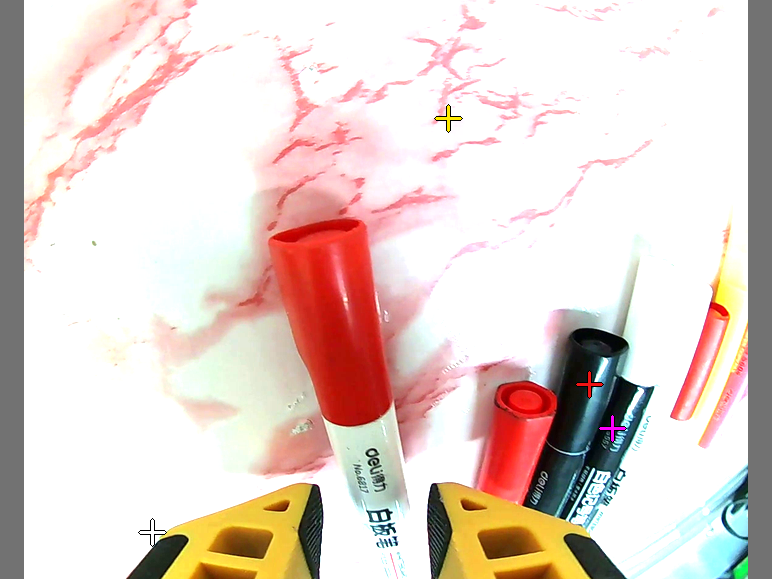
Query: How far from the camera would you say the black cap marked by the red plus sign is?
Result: 0.090 meters
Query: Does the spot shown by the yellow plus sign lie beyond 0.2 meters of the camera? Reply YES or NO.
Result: NO
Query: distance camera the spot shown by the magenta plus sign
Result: 0.098 meters
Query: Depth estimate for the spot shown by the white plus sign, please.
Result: 0.102 meters
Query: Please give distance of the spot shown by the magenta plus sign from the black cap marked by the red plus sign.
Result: 0.022 meters
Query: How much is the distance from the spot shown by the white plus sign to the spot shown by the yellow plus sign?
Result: 0.149 meters
